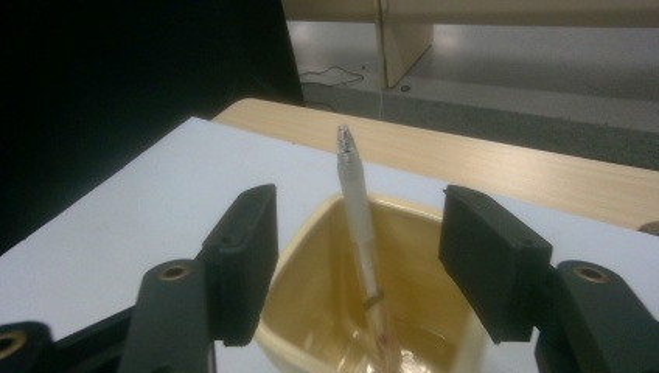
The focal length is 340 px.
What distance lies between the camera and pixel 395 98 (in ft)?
5.62

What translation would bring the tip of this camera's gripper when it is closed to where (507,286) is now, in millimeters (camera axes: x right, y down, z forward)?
(29, 15, -41)

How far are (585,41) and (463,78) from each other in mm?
705

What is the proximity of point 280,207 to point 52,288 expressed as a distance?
0.22m

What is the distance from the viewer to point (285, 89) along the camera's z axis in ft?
4.52

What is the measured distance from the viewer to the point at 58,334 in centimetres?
27.2

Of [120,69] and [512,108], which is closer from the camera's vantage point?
[120,69]

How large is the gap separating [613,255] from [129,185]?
470 millimetres

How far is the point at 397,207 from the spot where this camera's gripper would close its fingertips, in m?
0.05

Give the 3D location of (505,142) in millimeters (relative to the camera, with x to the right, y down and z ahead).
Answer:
(712, -178, 1352)

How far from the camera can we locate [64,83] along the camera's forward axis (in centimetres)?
72.9

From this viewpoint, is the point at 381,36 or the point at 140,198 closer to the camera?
the point at 140,198

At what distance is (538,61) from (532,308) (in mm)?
2066

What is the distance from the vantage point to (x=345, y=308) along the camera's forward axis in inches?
8.29

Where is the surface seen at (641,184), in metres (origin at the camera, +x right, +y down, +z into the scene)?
(0.275, -0.002, 0.295)

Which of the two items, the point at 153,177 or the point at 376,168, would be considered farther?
the point at 153,177

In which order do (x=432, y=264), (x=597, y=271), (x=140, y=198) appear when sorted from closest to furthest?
(x=597, y=271) < (x=432, y=264) < (x=140, y=198)

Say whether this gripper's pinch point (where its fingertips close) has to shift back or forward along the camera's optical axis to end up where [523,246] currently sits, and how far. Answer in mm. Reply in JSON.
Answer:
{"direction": "back", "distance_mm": 44}

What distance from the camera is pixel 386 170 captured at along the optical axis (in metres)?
0.34

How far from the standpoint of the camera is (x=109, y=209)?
377 mm

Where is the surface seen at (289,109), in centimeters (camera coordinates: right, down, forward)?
(-5.7, -11.4, 49.9)

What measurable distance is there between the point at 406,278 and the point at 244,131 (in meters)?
0.32

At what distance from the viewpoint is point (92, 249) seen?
336mm

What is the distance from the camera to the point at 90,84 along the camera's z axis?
0.78 m

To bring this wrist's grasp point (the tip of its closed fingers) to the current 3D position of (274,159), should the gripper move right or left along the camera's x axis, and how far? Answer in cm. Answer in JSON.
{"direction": "left", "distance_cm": 7.1}

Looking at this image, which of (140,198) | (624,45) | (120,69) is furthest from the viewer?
(624,45)

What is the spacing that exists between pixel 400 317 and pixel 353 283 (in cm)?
4.3
